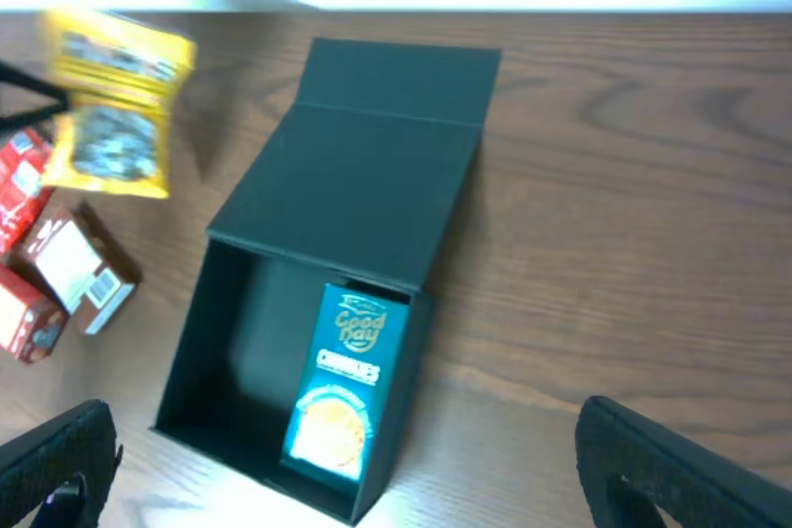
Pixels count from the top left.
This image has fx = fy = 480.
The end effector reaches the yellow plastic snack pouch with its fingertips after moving 0.194 m to the left, 0.059 m up and 0.375 m forward.
